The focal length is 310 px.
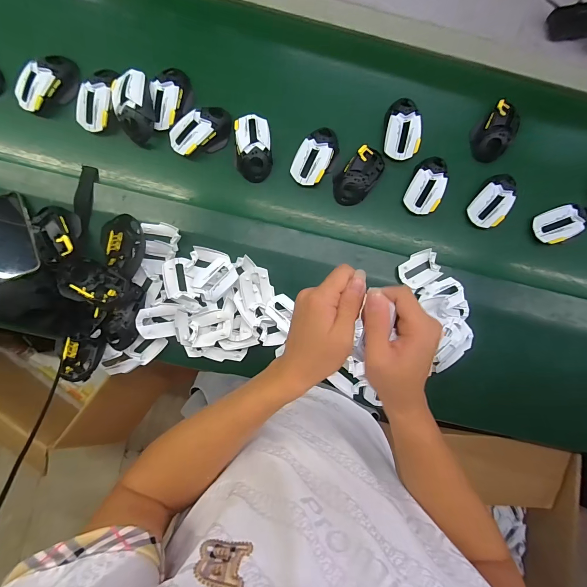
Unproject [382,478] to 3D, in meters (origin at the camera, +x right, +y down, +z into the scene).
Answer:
(0.104, 0.215, 0.362)

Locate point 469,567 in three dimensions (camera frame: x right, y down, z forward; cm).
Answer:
(14.7, 22.9, 26.0)

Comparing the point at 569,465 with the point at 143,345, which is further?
the point at 569,465

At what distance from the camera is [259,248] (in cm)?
59.0

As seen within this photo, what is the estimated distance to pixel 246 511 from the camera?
0.884 feet

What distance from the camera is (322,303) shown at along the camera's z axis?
0.923 feet

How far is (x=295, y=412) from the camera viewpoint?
416mm

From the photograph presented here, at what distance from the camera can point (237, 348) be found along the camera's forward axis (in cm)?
57.7

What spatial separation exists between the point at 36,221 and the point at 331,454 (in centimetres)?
60.1

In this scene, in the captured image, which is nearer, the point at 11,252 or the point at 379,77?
the point at 11,252

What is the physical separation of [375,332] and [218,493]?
23.0 cm

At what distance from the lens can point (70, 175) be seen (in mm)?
570

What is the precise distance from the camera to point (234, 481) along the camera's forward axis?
1.060 feet

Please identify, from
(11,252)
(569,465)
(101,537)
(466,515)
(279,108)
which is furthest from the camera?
(279,108)

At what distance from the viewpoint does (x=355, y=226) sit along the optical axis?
1.991 feet

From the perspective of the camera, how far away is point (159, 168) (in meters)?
0.587

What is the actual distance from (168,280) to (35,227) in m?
0.236

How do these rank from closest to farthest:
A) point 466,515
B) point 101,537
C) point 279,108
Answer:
point 101,537, point 466,515, point 279,108

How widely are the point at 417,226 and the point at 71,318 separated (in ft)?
2.172

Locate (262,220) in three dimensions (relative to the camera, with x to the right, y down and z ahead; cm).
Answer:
(-5.9, -14.1, 59.8)

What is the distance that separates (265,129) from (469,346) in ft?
1.828

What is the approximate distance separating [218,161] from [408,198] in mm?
368
